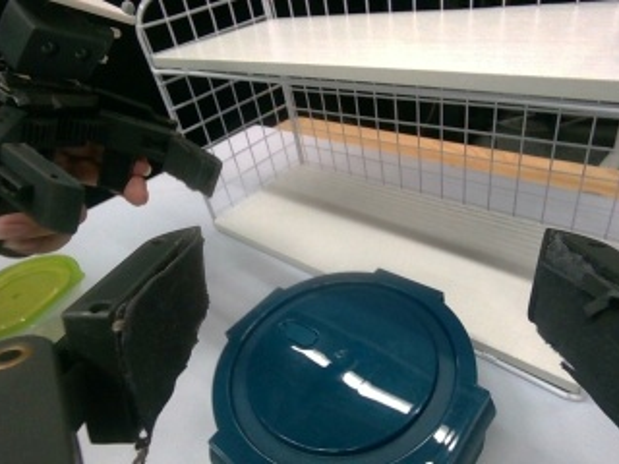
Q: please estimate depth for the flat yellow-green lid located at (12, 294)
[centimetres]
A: around 37.0 centimetres
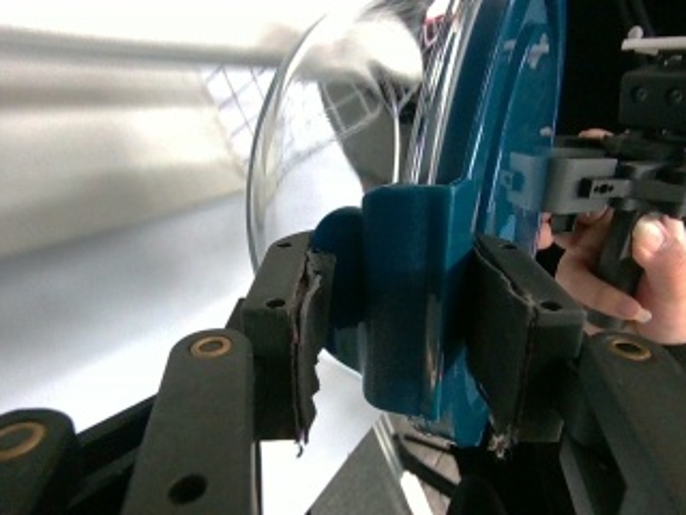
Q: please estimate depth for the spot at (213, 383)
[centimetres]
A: around 6.2 centimetres
